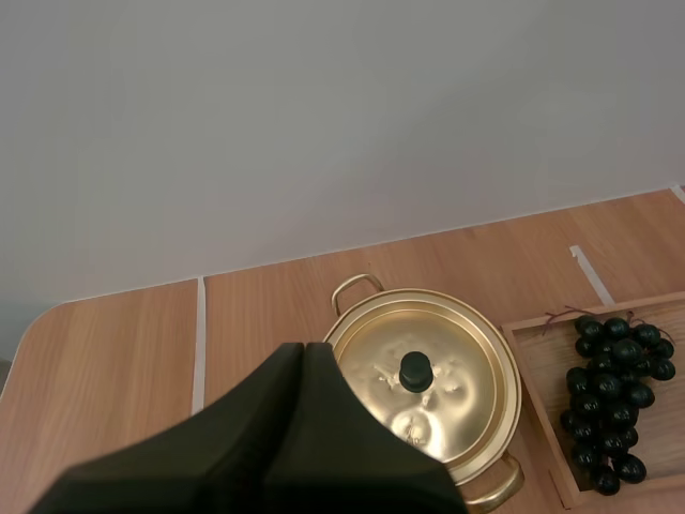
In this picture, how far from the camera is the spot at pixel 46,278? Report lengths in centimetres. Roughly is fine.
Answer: 48
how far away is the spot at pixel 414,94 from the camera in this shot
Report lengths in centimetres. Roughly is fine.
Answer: 36
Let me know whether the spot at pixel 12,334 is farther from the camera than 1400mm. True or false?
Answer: false
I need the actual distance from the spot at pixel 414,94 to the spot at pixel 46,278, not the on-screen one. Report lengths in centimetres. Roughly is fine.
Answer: 46
